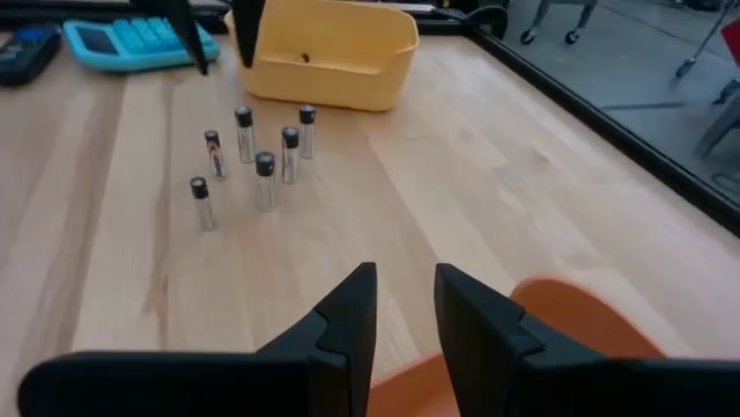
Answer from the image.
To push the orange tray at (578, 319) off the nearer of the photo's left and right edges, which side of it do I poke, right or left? Left
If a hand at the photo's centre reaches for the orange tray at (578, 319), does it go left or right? Right
